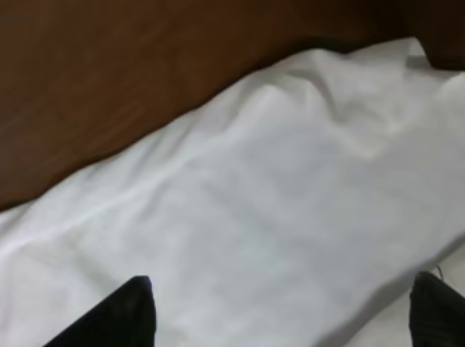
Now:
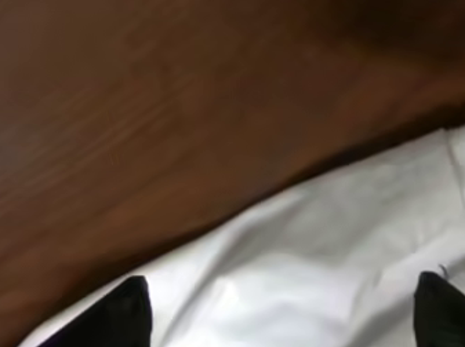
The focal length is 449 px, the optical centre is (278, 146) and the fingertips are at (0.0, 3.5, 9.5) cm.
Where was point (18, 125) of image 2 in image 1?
[27, 112]
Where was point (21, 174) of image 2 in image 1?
[32, 156]
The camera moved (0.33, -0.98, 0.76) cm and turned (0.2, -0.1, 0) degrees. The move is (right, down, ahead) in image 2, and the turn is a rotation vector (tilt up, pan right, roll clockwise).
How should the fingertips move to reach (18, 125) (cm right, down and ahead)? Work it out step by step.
Match in image 1: (27, 112)
Lens distortion: small, but the parallax is too slight for a reliable depth
Depth ≈ 28.5 cm
Right of the camera ≈ -16.7 cm
Down from the camera ≈ -1.3 cm
From the fingertips = (right, down, depth) - fingertips = (-16.7, -1.3, 28.5) - (0.0, 3.5, 9.5) = (-16.7, -4.8, 19.0) cm
Would the fingertips close on that exact spot? no
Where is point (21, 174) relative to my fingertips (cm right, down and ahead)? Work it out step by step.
Match in image 1: (32, 156)
Lens distortion: small
Without the rotation = (32, 156) rotated by (-0.2, 0.1, 0) degrees = (33, 158)
Shift in y = 158 - 174 = -16 px
Pixels from centre = 158 - 146 = 12 px
Depth = (focal length * move down - pixels from centre * move ahead) / shift = (449 * (-0.98) - 12 * 0.76) / (-16) = (-440.02 - 9.12) / (-16) = -449.14 / (-16) = 28.1 cm
Right of the camera ≈ -16.3 cm
Down from the camera ≈ 1.7 cm
From the fingertips = (right, down, depth) - fingertips = (-16.3, 1.7, 28.1) - (0.0, 3.5, 9.5) = (-16.3, -1.8, 18.6) cm
Would the fingertips close on that exact spot? no
